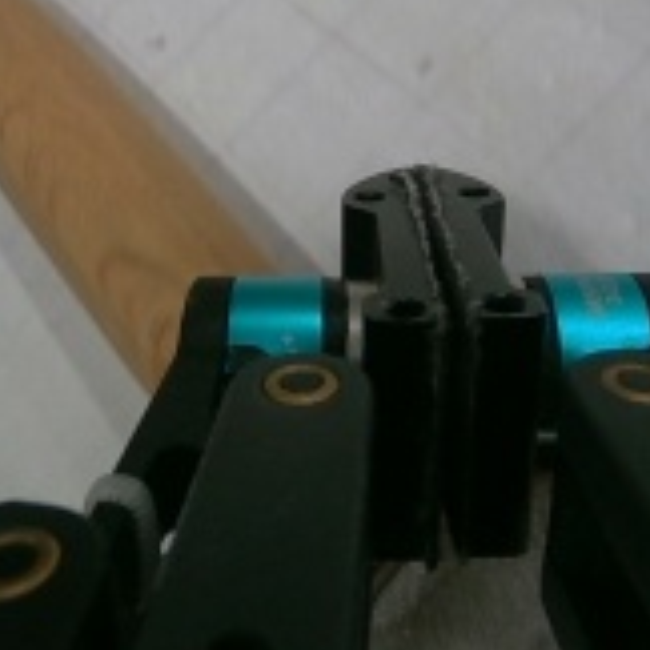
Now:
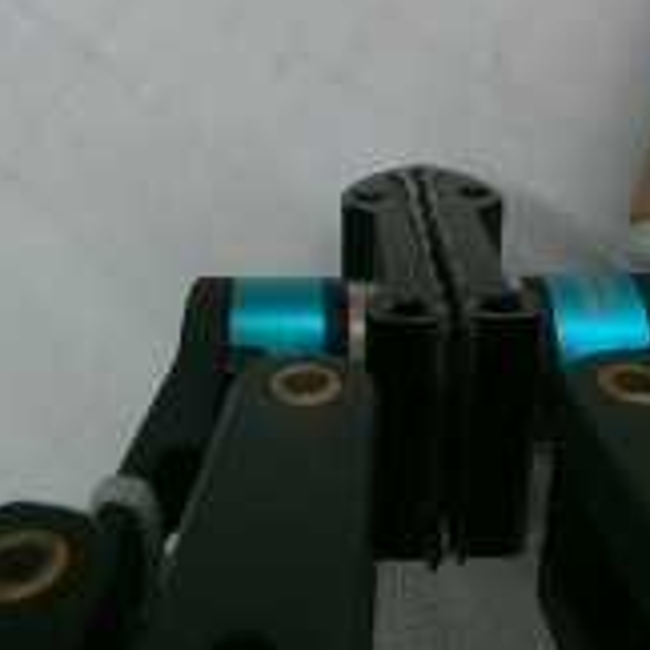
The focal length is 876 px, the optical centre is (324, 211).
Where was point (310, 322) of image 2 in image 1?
moved
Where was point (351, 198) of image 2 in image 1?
on the gripper
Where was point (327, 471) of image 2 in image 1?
on the gripper
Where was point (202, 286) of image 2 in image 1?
on the gripper
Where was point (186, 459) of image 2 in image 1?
on the gripper
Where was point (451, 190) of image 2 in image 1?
on the gripper
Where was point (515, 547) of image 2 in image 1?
on the gripper
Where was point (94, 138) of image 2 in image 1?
out of view
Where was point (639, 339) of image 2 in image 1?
on the gripper
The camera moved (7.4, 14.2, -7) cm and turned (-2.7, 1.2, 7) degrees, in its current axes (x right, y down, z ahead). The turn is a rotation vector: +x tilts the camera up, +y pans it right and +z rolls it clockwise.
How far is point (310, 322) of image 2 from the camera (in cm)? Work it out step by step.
Same point in image 1: it moved, so can't triangulate
Depth by eye ≈ 8.2 cm
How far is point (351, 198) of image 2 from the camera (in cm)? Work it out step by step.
Same point in image 1: it moves with the camera, so can't triangulate
Depth by eye ≈ 9.7 cm
